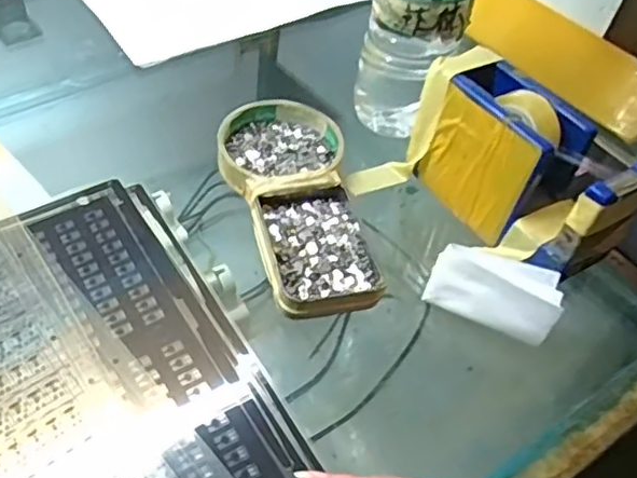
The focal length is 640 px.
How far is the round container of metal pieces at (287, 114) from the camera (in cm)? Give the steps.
Opposite edges: (217, 149), (344, 149)
True span ~ 8.6 cm
Span in the image = 344 - 217 = 127 px
Depth = focal length * true span / span in the image = 640 * 8.6 / 127 = 43.3 cm
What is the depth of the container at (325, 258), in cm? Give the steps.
Opposite edges: (295, 185), (338, 313)
True span ~ 8.1 cm
Span in the image = sqrt((338 - 295)**2 + (313 - 185)**2) = 135 px
Depth = focal length * true span / span in the image = 640 * 8.1 / 135 = 38.4 cm
